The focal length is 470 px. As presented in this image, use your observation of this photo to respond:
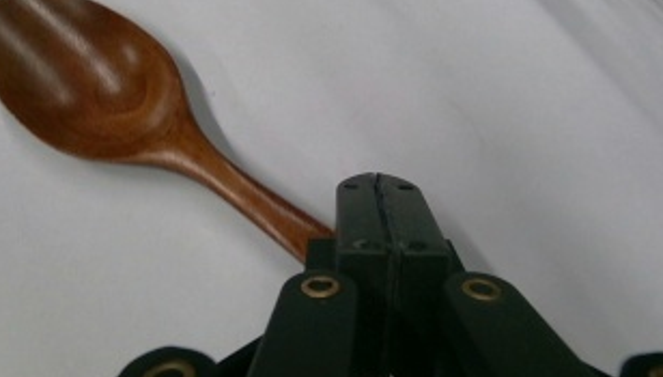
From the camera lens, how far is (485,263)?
11.7 cm

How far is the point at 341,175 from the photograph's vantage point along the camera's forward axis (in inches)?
5.01

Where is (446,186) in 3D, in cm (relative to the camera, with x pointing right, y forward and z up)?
(3.0, 12.4, 0.1)

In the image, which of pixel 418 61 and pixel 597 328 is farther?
pixel 418 61

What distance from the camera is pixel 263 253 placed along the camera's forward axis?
122 mm

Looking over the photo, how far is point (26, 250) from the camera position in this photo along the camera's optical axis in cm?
12.6

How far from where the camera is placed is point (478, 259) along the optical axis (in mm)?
118

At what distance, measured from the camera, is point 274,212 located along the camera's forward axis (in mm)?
117

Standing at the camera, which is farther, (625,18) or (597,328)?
(625,18)

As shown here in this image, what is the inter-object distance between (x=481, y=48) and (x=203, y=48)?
84 mm

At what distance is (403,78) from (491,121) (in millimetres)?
28

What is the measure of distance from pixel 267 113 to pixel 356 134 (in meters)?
0.026

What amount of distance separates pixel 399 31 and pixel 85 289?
0.114 metres

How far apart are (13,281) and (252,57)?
90 mm

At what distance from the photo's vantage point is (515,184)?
0.405 ft

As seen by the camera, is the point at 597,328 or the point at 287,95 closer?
the point at 597,328

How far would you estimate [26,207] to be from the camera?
130 mm

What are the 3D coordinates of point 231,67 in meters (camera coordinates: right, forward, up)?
(-0.030, 0.140, 0.036)

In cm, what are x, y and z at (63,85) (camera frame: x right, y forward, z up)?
(-7.1, 12.2, 2.8)

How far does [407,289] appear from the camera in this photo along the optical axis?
6.9cm

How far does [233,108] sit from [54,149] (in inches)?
2.08
